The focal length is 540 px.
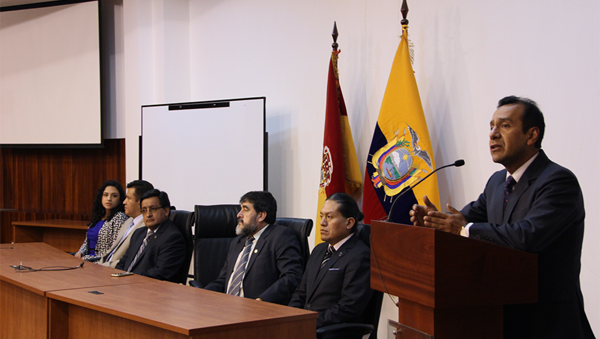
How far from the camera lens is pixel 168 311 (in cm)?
228

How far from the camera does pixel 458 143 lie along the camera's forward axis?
3.60 metres

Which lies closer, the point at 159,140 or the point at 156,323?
the point at 156,323

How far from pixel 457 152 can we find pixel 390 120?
0.50 m

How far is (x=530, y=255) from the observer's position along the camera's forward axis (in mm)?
1782

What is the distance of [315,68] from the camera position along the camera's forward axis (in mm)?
4809

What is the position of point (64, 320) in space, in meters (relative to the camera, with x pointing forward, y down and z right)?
(2.79, 0.78, -1.22)

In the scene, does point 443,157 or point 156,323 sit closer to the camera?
point 156,323

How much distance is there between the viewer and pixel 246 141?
4.96 m

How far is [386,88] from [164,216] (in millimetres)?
1901

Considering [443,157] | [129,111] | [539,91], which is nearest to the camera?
[539,91]

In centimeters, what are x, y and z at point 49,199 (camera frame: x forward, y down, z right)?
(711, 40, -331)

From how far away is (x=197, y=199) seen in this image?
17.3 ft

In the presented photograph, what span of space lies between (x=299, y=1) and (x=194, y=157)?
1789 millimetres

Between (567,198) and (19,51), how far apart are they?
7.11 metres

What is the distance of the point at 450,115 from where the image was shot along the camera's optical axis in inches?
144

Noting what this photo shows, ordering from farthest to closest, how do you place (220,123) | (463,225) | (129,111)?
(129,111) > (220,123) > (463,225)

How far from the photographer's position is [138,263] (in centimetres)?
400

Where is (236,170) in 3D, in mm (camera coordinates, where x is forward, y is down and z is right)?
(5027, 9, -592)

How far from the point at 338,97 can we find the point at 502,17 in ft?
4.46

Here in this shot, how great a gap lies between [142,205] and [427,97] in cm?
225

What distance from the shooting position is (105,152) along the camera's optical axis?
671 centimetres

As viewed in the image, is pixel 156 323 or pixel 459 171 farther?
pixel 459 171
